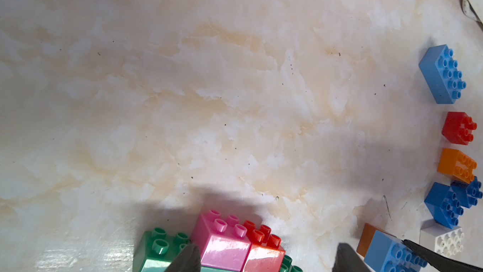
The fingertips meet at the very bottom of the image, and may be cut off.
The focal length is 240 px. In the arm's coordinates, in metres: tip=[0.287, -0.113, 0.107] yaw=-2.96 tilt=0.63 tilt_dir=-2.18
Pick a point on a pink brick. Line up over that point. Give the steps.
Pink brick: at (220, 237)
Spot straight below the gripper: (205, 191)
Error right in the image ≈ 0.001 m
Error up in the image ≈ -0.021 m
Image right, in the arm's axes = (cos(yaw), sin(yaw)) = (cos(-2.96), sin(-2.96)) = (-0.984, -0.181)
Image up, in the arm's axes = (-sin(yaw), cos(yaw)) = (0.181, -0.984)
Move = error right × image right + error up × image up = 0.001 × (-0.984, -0.181) + (-0.021) × (0.181, -0.984) = (-0.005, 0.020) m
Target = tip + move = (0.287, -0.113) + (-0.005, 0.020) = (0.282, -0.093) m
Distance to move = √((-0.005)² + 0.020²) = 0.021 m
Lined up before moving (within 0.02 m)? 0.021 ≥ 0.02, so no
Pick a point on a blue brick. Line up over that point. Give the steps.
Blue brick: at (438, 66)
Spot straight below the gripper: (205, 191)
Error right in the image ≈ 0.266 m
Error up in the image ≈ 0.104 m
Image right, in the arm's axes = (cos(yaw), sin(yaw)) = (cos(-2.96), sin(-2.96)) = (-0.984, -0.181)
Image up, in the arm's axes = (-sin(yaw), cos(yaw)) = (0.181, -0.984)
Move = error right × image right + error up × image up = 0.266 × (-0.984, -0.181) + 0.104 × (0.181, -0.984) = (-0.243, -0.150) m
Target = tip + move = (0.287, -0.113) + (-0.243, -0.150) = (0.044, -0.263) m
Distance to move = √((-0.243)² + (-0.150)²) = 0.286 m
Lined up before moving (within 0.02 m)? 0.286 ≥ 0.02, so no
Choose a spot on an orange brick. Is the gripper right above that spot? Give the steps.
Orange brick: at (457, 166)
Spot straight below the gripper: (205, 191)
Error right in the image ≈ 0.323 m
Error up in the image ≈ -0.012 m (as if seen from straight overhead; perspective puts the point's pixel above the landing spot)
Image right, in the arm's axes = (cos(yaw), sin(yaw)) = (cos(-2.96), sin(-2.96)) = (-0.984, -0.181)
Image up, in the arm's axes = (-sin(yaw), cos(yaw)) = (0.181, -0.984)
Move = error right × image right + error up × image up = 0.323 × (-0.984, -0.181) + (-0.012) × (0.181, -0.984) = (-0.320, -0.047) m
Target = tip + move = (0.287, -0.113) + (-0.320, -0.047) = (-0.033, -0.160) m
Distance to move = √((-0.320)² + (-0.047)²) = 0.323 m
Lined up (within 0.02 m)? 0.323 ≥ 0.02, so no
